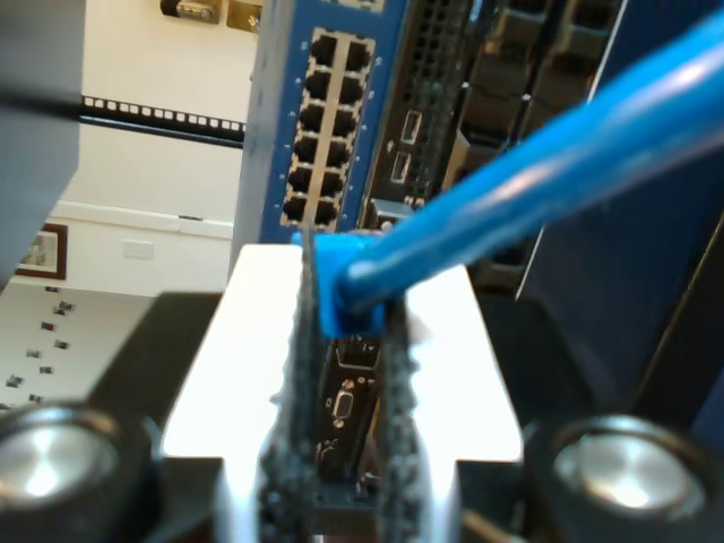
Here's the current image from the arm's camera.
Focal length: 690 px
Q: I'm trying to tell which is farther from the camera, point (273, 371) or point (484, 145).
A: Point (484, 145)
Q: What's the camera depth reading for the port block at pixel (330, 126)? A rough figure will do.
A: Approx. 29 cm
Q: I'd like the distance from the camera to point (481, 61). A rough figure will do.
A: Approx. 28 cm
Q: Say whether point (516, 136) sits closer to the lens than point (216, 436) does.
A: No
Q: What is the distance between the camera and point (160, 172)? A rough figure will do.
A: Approx. 295 cm
